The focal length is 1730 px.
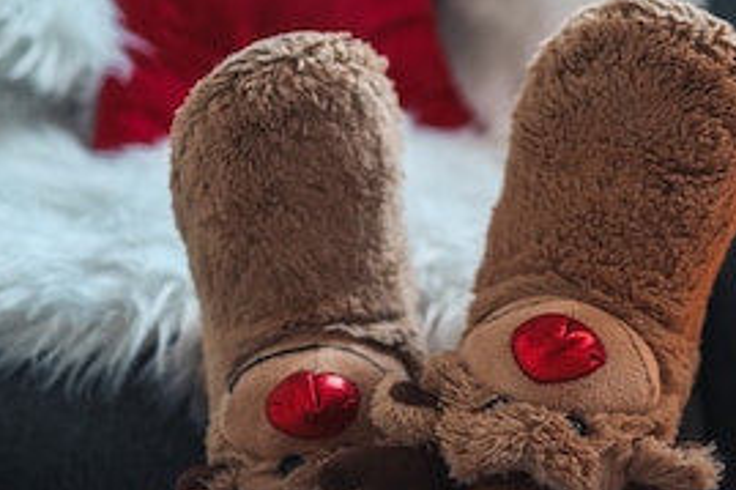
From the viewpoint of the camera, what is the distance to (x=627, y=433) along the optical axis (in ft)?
2.55

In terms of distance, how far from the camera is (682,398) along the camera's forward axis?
83cm

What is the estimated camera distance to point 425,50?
4.12 feet

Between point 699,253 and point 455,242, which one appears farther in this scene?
point 455,242

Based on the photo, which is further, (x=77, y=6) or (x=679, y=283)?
(x=77, y=6)

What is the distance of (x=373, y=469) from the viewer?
0.76m

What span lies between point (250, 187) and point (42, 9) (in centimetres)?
41

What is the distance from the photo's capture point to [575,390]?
78 cm

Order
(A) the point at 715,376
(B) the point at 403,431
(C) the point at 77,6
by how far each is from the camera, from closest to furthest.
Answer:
1. (B) the point at 403,431
2. (A) the point at 715,376
3. (C) the point at 77,6

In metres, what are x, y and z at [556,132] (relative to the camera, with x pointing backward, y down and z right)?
(-0.85, -0.05, 0.09)

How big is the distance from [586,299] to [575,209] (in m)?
0.04

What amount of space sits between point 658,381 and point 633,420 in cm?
4

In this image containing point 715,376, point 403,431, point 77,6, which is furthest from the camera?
point 77,6

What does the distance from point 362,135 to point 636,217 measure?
0.48 ft

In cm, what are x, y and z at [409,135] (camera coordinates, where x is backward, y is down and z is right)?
(-120, -8, 3)

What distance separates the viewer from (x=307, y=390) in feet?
2.68

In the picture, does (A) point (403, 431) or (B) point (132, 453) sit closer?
(A) point (403, 431)

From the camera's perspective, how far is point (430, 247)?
102 cm

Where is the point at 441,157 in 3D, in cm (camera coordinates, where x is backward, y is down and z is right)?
(-117, -6, 5)

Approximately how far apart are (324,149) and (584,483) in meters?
0.22

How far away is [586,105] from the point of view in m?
0.83

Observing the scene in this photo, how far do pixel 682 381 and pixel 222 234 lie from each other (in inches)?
9.4

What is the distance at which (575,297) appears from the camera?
82 cm
